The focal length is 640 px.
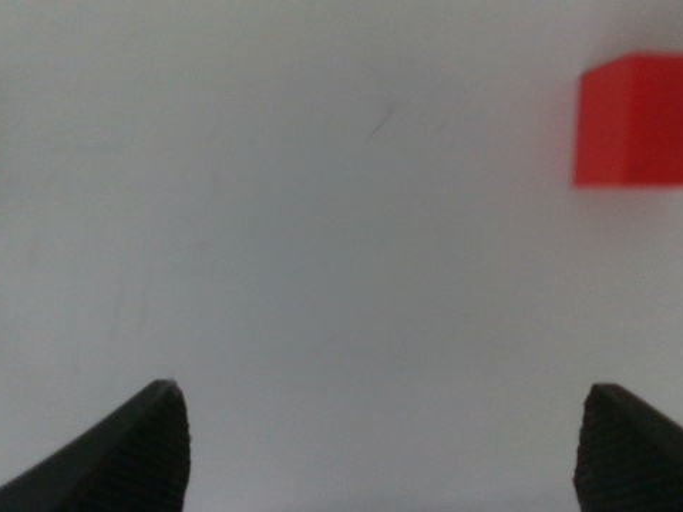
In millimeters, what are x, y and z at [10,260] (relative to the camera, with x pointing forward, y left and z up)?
(299, 152, -2)

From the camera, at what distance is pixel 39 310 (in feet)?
0.990

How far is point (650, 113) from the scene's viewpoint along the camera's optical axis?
250 millimetres

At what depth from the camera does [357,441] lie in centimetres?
31.7

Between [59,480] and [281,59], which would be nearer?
[59,480]

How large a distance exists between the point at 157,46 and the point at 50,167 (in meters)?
0.073

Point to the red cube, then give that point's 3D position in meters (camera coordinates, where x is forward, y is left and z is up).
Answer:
(663, 120), at (0.250, -0.125, 0.053)

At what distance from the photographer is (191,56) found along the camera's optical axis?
292 millimetres

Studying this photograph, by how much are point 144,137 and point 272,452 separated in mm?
162

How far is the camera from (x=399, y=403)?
1.038ft

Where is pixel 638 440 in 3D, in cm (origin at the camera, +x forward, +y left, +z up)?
(9.6, -4.4, -2.8)

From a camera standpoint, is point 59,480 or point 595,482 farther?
point 595,482

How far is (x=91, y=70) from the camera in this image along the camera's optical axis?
292mm

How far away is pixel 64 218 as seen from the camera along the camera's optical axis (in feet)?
0.981

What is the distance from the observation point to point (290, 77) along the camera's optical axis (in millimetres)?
295

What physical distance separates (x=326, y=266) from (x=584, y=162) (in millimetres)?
128
